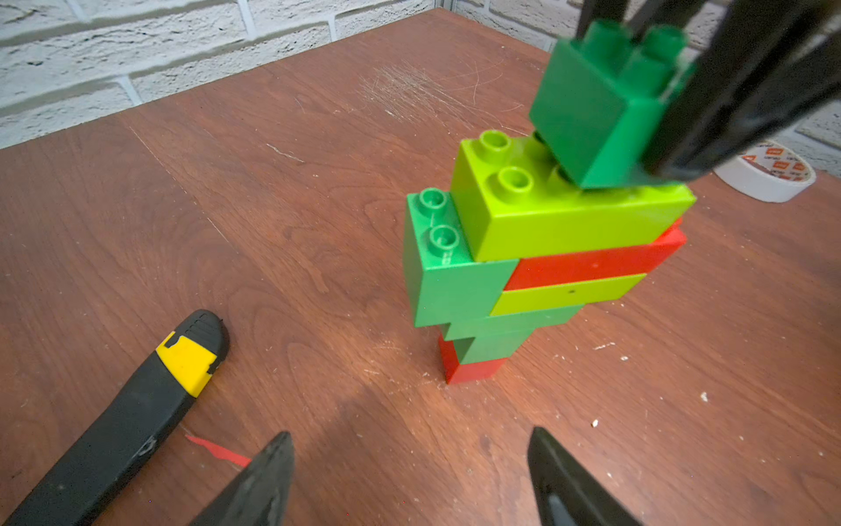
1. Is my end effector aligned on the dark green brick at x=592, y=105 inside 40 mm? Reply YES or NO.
NO
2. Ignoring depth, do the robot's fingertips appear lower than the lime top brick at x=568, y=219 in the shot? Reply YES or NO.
YES.
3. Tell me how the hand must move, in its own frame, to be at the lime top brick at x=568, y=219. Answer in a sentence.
Shift 4.0 cm to the right, 6.4 cm up and 1.2 cm forward.
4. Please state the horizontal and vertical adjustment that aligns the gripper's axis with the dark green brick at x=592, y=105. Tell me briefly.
Go 4.0 cm to the right and 8.9 cm up.
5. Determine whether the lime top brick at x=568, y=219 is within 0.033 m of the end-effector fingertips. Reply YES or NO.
NO
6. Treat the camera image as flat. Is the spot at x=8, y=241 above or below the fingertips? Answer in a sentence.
In the camera image, the spot at x=8, y=241 is above the fingertips.
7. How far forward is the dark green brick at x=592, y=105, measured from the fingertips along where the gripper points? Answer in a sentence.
The approach depth from the fingertips to the dark green brick at x=592, y=105 is about 1.3 cm.
